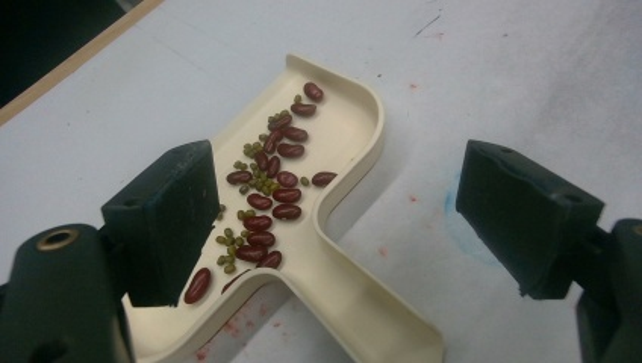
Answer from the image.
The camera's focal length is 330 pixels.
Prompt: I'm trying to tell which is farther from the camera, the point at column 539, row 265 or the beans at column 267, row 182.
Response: The beans at column 267, row 182

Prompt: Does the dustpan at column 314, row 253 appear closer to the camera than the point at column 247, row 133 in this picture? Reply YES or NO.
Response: YES

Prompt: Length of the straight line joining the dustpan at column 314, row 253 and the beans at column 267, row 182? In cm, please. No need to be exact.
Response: Roughly 5 cm

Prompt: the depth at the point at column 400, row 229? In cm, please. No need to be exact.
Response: Roughly 15 cm

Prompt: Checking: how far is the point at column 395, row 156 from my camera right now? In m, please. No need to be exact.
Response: Roughly 0.17 m

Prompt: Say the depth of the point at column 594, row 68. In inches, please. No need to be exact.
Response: Roughly 6 in

